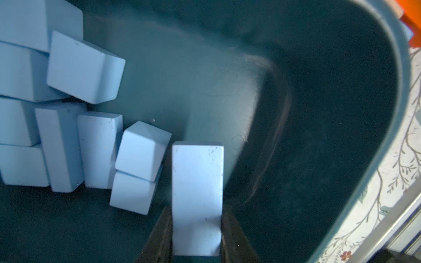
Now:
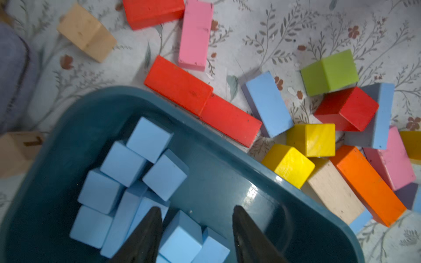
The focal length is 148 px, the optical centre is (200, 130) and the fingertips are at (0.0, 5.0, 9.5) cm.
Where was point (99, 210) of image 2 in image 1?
[17, 144]
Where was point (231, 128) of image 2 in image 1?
out of view
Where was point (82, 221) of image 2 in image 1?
[6, 163]
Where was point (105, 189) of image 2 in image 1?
[6, 116]
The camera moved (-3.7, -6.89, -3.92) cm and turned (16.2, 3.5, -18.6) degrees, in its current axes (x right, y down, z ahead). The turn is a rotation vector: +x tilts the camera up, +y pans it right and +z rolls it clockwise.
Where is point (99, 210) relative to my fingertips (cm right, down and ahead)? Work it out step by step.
Same point in image 1: (17, 144)
Lens distortion: small
With the camera's turn undone = (17, 144) rotated by (-16.2, -3.5, 18.6) degrees = (-11, 122)
Parallax in x = -11 - 99 = -110 px
Pixels from centre = -11 - 200 = -211 px
Depth = (focal length · move right - pixels from centre · move ahead) / parallax = (148 · (-3.7) - (-211) · (-3.92)) / (-110) = (-547.6 - 827.12) / (-110) = -1374.72 / (-110) = 12.5 cm
Right of the camera ≈ -8.5 cm
Down from the camera ≈ 6.4 cm
From the fingertips = (right, down, depth) - fingertips = (-8.5, 6.4, 12.5) - (0.0, 5.0, 9.5) = (-8.5, 1.4, 3.0) cm
Is that point where the fingertips would close? no
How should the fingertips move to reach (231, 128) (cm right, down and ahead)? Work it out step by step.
Same point in image 1: out of view, so can't triangulate
Depth ≈ 14.2 cm
Right of the camera = (x - centre x) · depth / focal length = (231 - 200) · 14.2 / 148 = 3.0 cm
Down from the camera = (y - centre y) · depth / focal length = (128 - 130) · 14.2 / 148 = -0.2 cm
From the fingertips = (right, down, depth) - fingertips = (3.0, -0.2, 14.2) - (0.0, 5.0, 9.5) = (3.0, -5.2, 4.7) cm
Is that point where the fingertips would close? no
